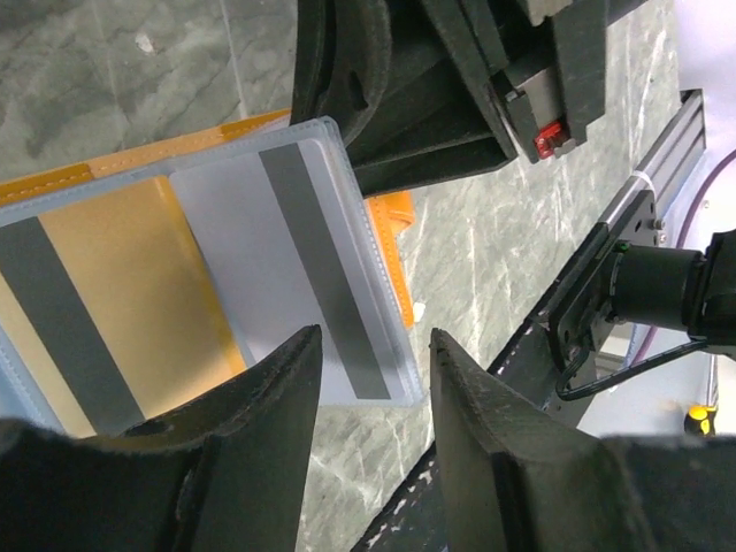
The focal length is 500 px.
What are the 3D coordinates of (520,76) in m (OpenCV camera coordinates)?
(0.034, -0.044, 0.107)

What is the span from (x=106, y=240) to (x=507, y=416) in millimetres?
117

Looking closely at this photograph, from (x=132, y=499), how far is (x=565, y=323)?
0.337 m

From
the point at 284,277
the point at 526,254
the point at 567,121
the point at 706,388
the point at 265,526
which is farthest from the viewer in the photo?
the point at 706,388

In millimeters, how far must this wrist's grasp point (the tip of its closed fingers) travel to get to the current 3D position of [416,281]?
102

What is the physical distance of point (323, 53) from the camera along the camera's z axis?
0.123 meters

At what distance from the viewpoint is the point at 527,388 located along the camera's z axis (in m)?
0.334

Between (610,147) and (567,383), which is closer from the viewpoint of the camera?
(567,383)

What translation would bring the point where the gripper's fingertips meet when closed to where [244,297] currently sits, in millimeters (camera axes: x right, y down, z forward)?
(-42, -11, 14)

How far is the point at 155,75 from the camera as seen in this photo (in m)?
0.155

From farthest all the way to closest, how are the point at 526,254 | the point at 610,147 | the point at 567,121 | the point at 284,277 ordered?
the point at 610,147 > the point at 526,254 > the point at 284,277 > the point at 567,121

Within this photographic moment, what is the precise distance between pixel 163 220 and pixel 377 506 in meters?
0.176

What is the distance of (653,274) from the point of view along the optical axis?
0.354 meters

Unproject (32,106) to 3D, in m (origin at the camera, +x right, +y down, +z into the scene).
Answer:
(-0.089, -0.045, 0.136)

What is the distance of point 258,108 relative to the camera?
0.179 metres

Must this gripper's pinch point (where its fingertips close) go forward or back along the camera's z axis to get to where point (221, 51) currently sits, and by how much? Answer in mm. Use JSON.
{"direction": "forward", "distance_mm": 18}

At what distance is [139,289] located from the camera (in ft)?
0.485

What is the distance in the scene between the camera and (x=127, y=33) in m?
0.149

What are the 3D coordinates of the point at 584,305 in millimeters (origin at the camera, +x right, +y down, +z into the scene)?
(162, 22, 361)

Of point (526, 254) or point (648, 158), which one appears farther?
point (648, 158)

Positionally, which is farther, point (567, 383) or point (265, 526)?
point (567, 383)

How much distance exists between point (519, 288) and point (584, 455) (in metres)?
0.290

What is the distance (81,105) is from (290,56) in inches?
2.94

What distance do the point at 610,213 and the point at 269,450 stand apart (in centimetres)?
39.3

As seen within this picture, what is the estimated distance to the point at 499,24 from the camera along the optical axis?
10.7 cm

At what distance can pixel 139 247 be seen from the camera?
5.79 inches

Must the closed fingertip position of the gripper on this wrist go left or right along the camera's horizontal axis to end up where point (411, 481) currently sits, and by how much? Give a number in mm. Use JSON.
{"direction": "right", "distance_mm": 21}
